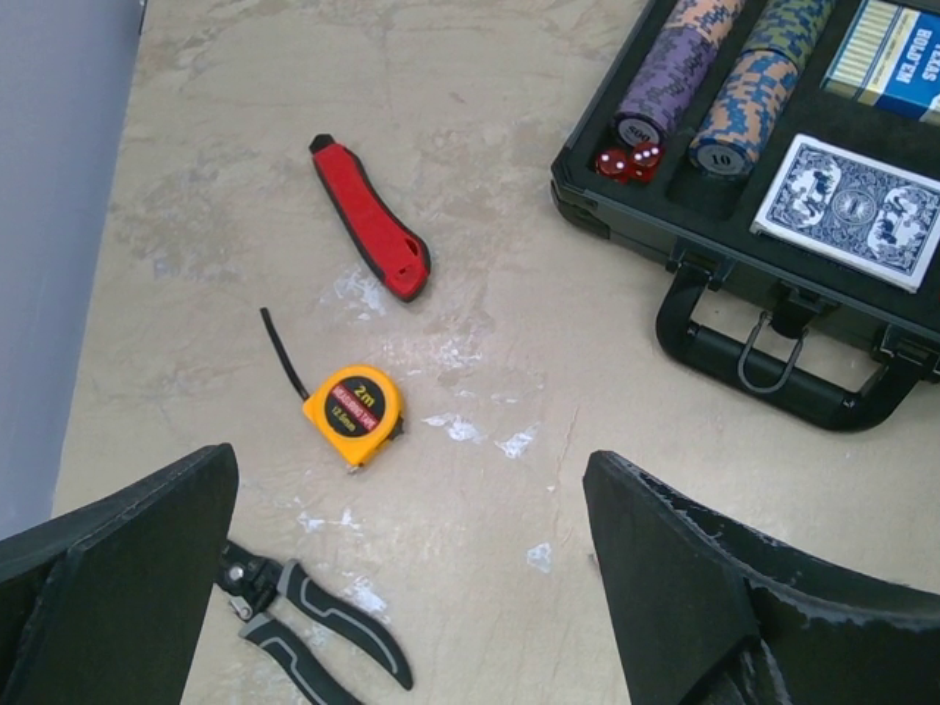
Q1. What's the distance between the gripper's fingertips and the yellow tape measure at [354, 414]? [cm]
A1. 26.1 cm

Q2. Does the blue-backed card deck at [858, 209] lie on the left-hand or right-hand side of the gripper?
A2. right

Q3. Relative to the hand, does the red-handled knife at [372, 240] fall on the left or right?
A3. left

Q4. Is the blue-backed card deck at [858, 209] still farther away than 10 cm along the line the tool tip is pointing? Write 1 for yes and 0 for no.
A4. 1

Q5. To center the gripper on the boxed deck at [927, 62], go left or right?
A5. right

